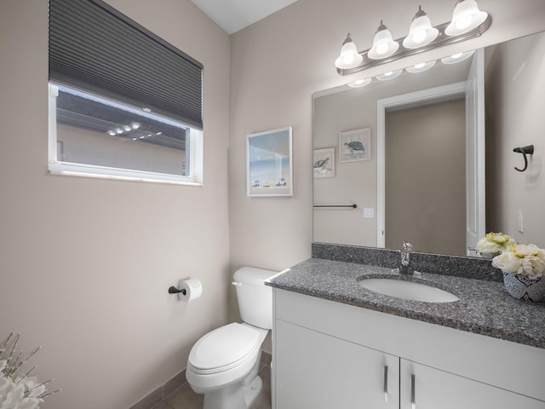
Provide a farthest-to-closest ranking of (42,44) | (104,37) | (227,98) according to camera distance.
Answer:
(227,98), (104,37), (42,44)

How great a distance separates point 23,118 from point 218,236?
1269 mm

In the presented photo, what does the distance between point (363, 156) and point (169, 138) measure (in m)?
1.32

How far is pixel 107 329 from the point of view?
4.13ft

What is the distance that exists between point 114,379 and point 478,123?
7.60 feet

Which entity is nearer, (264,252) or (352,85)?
(352,85)

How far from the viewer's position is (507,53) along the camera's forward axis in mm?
1080

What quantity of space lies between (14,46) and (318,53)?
1.56 metres

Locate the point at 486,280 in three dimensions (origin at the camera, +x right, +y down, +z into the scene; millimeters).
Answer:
(1022, 364, 1114)

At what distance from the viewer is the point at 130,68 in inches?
53.5

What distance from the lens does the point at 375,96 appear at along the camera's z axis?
140cm

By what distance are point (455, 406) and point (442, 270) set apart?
2.05 feet

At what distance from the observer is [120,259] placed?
1310mm

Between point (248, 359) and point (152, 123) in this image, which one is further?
point (152, 123)

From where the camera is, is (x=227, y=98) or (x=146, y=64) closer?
(x=146, y=64)

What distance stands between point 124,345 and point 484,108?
2263 millimetres

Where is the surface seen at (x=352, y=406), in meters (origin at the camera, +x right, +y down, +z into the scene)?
(0.32, 0.81, 0.94)

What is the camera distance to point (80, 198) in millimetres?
1158

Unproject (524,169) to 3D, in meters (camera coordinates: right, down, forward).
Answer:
(1.12, -0.16, 1.03)

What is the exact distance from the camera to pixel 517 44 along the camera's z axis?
3.46 ft

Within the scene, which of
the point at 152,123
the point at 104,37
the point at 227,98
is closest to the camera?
the point at 104,37

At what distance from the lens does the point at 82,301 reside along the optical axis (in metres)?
1.17

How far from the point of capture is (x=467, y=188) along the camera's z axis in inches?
46.8
